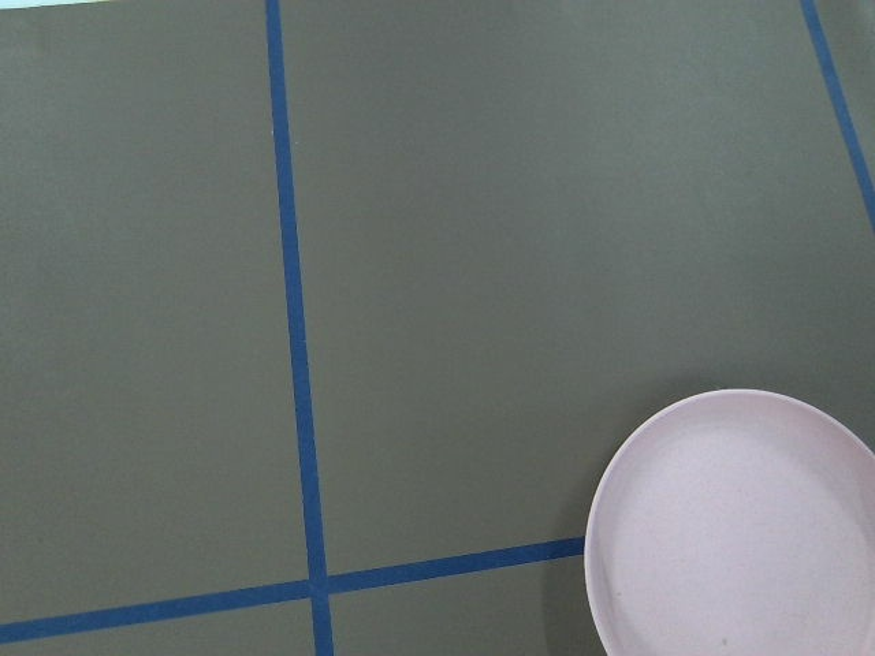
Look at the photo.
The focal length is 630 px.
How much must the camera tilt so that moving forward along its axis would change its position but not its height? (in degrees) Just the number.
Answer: 77
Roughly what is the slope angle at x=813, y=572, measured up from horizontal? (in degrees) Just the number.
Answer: 1
